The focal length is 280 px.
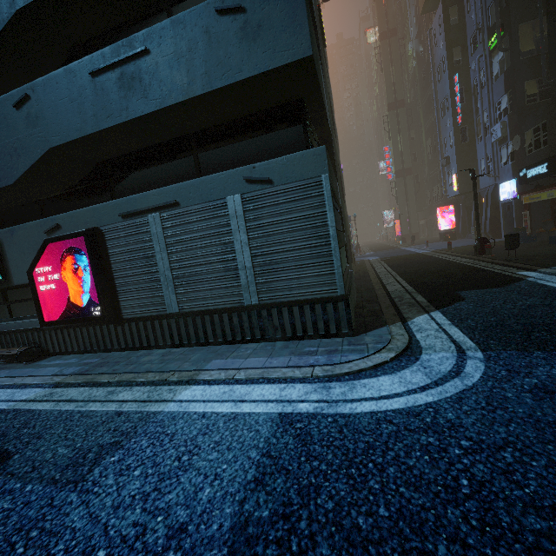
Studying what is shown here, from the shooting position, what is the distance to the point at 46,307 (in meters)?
7.27

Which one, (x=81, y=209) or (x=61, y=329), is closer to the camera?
(x=81, y=209)

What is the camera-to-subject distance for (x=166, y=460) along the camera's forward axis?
108 inches

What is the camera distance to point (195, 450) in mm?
2840

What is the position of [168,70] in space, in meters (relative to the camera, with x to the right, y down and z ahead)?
(-2.16, -4.08, 5.47)

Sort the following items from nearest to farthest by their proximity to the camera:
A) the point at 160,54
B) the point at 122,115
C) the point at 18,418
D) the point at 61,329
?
the point at 18,418 → the point at 160,54 → the point at 122,115 → the point at 61,329

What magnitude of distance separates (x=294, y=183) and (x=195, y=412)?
400cm

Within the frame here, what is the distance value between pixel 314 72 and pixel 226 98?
1.79 metres

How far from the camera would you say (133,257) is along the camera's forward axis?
246 inches

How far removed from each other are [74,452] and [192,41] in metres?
6.82

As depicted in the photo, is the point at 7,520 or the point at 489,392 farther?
the point at 489,392

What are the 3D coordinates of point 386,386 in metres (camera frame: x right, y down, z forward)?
(1.34, 1.34, 3.45)

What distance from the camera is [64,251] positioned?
22.4 ft

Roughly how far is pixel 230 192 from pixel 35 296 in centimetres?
601

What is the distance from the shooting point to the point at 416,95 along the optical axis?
118 feet

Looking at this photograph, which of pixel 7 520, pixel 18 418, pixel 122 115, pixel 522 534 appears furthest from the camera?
pixel 122 115

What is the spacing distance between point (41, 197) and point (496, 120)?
85.4 feet

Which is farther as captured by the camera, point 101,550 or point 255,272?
point 255,272

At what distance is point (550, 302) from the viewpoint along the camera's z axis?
5461 mm

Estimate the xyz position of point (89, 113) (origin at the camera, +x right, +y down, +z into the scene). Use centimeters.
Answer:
(-414, -361, 609)

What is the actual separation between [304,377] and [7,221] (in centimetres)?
1101

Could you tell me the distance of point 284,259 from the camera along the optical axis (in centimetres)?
533

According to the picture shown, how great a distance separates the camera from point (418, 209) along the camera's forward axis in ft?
132
